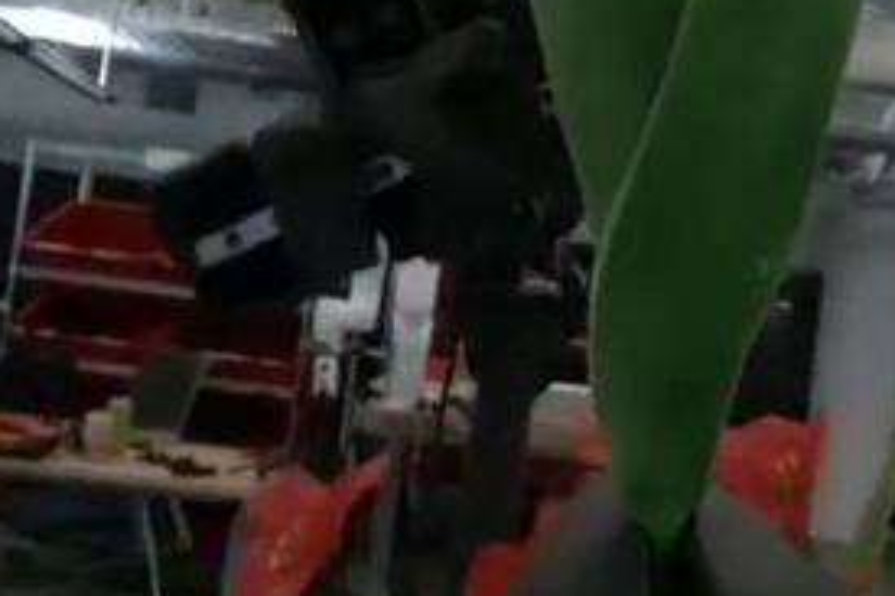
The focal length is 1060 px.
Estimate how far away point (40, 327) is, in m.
4.218
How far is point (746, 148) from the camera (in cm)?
8.6
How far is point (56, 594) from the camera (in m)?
3.834
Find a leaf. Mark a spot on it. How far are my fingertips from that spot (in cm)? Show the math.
Where the fingertips would meet: pixel (664, 530), depth ~ 11.0 cm
Leaf: pixel (701, 226), depth ~ 8.8 cm
Ahead = object depth - fingertip depth = 8.8 - 11.0 = -2.2 cm
Right of the fingertips ~ 0.1 cm
Down from the fingertips ~ -2.9 cm
Total distance = sqrt(ahead**2 + right**2 + down**2) = sqrt((-2.2)**2 + 0.1**2 + (-2.9)**2) = 3.6 cm
